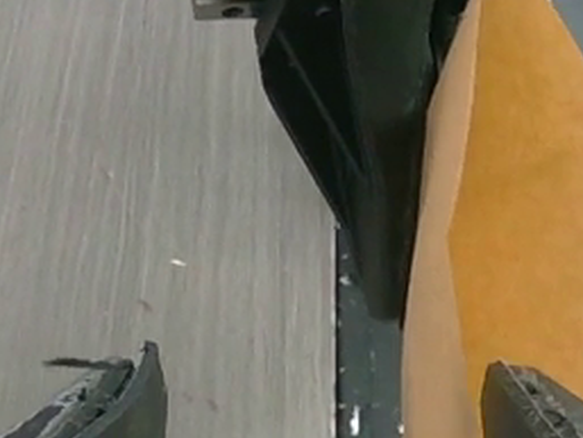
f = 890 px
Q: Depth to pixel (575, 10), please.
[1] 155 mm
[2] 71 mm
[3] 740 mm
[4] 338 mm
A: 3
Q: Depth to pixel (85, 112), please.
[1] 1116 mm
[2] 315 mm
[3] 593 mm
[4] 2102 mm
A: 3
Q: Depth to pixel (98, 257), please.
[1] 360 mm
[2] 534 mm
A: 2
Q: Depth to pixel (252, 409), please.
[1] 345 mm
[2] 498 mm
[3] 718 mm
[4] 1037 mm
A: 2
